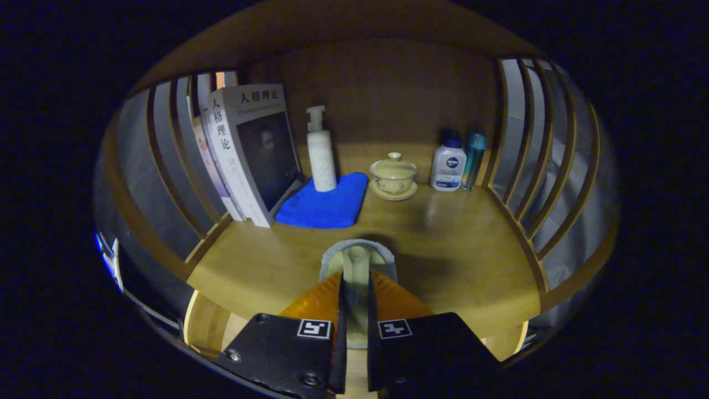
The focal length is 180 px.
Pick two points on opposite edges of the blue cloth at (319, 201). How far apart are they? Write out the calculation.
True span ≈ 13.3 cm
Edges: (284, 202), (362, 200)
Apparent span = √((362 − 284)² + (202 − 200)²) = 78 px
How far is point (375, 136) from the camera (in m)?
0.311
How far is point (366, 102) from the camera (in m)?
0.268
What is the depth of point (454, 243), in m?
0.219
